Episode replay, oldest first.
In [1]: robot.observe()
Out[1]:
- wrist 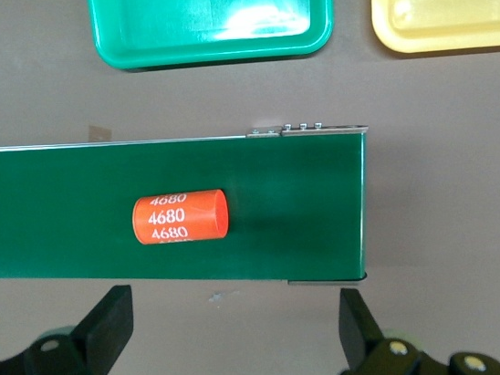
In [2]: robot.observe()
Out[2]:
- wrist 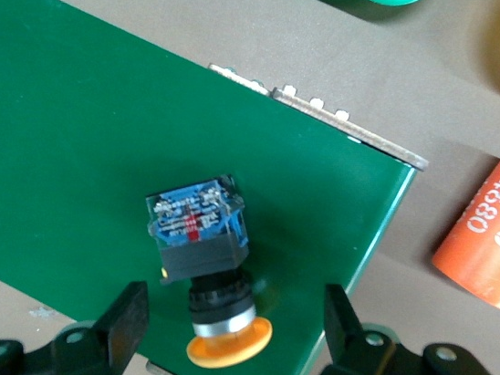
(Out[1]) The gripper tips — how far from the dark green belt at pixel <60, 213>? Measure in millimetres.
294 mm.
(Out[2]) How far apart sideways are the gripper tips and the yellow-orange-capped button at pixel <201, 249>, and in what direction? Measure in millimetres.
Left by 16 mm.
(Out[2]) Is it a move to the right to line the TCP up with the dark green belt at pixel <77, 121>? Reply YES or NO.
NO.
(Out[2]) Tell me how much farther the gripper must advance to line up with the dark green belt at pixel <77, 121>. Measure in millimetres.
22 mm.
